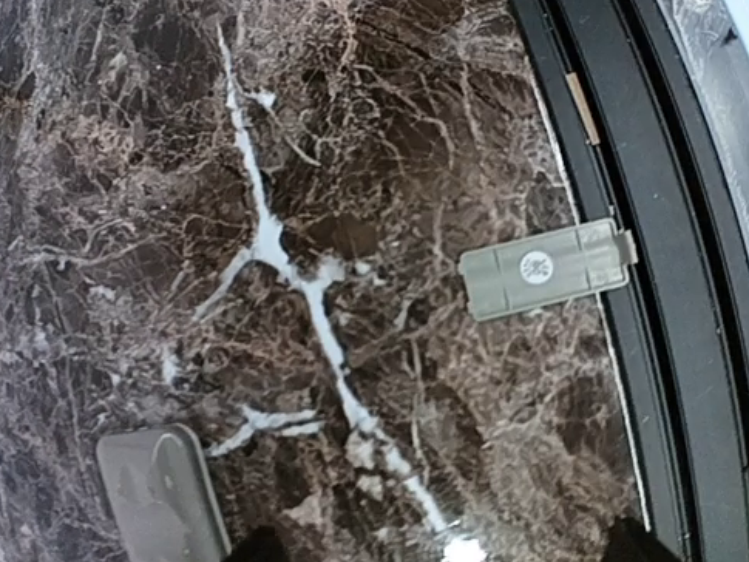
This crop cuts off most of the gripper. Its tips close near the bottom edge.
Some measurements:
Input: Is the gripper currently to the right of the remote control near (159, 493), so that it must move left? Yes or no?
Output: Yes.
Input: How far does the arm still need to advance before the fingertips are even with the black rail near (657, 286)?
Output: 0.096 meters.
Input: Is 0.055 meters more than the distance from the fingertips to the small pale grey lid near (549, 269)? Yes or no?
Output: No.
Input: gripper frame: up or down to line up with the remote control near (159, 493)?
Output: Down.
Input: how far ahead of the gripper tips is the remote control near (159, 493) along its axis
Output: 0.057 meters.
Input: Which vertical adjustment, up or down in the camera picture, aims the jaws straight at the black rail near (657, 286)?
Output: Up.
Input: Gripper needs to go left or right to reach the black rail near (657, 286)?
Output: Right.
